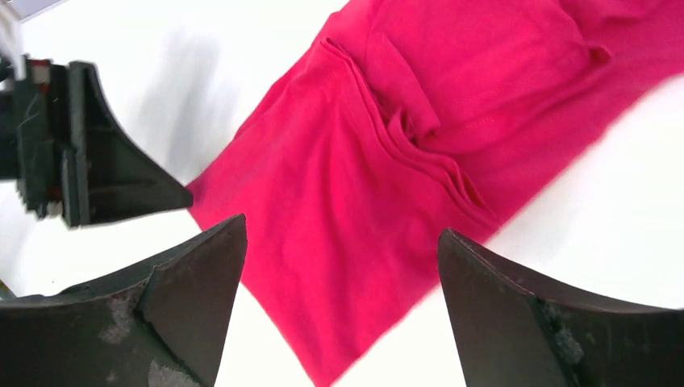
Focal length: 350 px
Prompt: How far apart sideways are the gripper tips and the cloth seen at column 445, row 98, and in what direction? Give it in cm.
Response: 7.6 centimetres to the right

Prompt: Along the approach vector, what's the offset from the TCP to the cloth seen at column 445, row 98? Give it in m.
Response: roughly 0.132 metres

